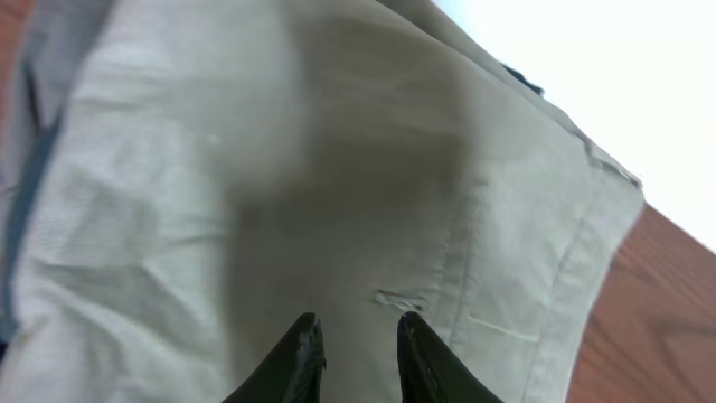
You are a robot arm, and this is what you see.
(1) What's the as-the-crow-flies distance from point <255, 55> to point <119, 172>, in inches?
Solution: 4.0 inches
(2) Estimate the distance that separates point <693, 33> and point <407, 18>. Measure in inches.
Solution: 6.2 inches
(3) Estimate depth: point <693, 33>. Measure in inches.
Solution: 7.7 inches
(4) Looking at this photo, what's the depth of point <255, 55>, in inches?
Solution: 8.5 inches
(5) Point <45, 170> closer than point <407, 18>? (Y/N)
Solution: Y
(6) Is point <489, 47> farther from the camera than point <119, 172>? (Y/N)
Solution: Y
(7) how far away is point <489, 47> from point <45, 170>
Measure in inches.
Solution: 11.0 inches
